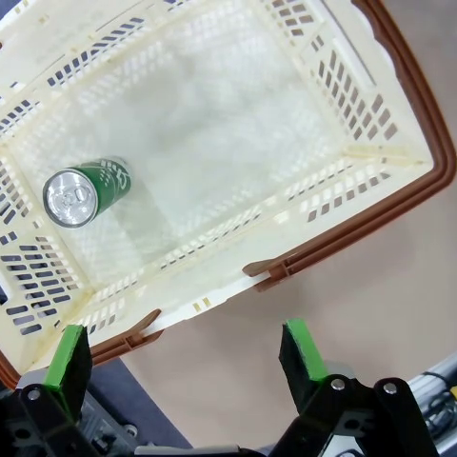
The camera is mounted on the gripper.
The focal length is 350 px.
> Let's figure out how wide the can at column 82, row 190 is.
About 4.5 cm.
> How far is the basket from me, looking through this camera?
Estimated at 36.5 cm.
